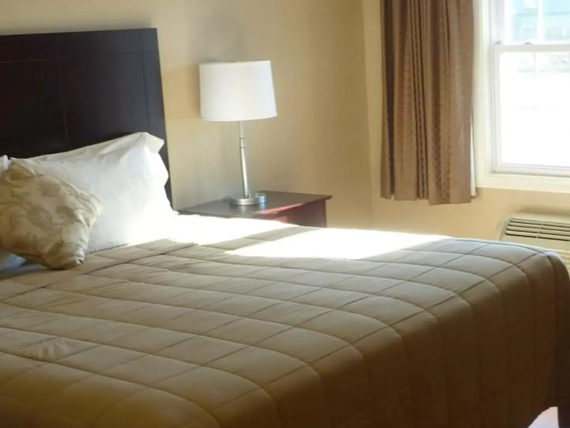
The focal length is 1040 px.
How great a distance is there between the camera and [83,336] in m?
2.82

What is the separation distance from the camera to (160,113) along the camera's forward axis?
472 cm

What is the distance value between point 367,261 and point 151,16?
6.00 feet

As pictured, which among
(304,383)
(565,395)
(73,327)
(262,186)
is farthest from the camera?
(262,186)

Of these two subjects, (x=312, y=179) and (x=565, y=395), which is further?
(x=312, y=179)

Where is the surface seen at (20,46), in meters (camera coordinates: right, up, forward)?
(-1.01, 0.64, 4.12)

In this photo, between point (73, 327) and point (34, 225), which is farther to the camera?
point (34, 225)

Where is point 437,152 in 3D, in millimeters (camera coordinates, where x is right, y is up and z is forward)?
(811, 324, 5524)

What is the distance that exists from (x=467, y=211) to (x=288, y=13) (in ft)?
4.65

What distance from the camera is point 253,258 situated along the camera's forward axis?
3633 mm

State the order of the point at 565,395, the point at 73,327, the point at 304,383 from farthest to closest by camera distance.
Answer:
the point at 565,395 > the point at 73,327 > the point at 304,383

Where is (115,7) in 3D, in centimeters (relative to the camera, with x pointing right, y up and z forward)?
(-72, 87, 452)

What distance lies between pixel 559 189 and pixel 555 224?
24 cm

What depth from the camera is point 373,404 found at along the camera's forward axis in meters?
2.64

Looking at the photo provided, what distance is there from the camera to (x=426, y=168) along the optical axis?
5.59 m

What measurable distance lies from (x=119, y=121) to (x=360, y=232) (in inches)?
48.7

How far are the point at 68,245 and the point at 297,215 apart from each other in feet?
4.66

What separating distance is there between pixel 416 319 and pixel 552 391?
0.86 m

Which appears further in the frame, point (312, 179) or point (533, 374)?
point (312, 179)

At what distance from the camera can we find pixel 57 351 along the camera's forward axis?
105 inches

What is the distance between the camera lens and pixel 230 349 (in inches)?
103

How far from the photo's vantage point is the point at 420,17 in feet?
17.9

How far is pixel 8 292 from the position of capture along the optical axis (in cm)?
337
